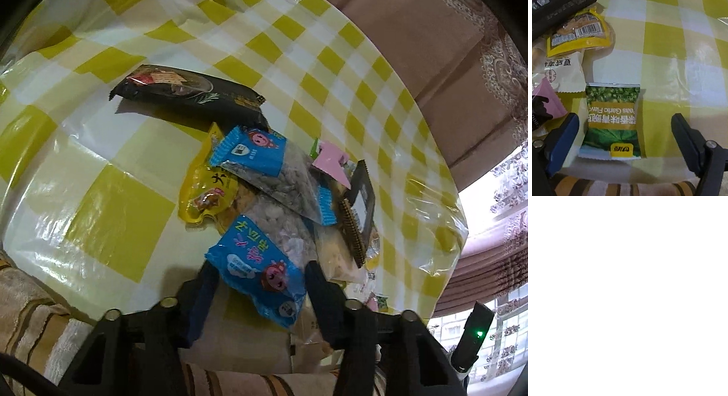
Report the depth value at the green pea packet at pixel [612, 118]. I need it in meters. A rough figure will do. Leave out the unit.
0.13
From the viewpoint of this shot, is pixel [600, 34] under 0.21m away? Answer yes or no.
yes
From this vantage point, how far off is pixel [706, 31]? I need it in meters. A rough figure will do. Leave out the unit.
0.19
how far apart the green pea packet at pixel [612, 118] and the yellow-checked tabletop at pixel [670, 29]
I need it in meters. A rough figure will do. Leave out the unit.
0.14
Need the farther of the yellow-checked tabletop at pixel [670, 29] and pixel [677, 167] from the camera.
yellow-checked tabletop at pixel [670, 29]
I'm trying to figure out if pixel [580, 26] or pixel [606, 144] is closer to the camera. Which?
pixel [606, 144]
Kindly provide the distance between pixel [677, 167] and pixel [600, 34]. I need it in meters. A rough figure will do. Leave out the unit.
0.16
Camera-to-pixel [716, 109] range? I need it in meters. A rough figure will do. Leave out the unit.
0.15
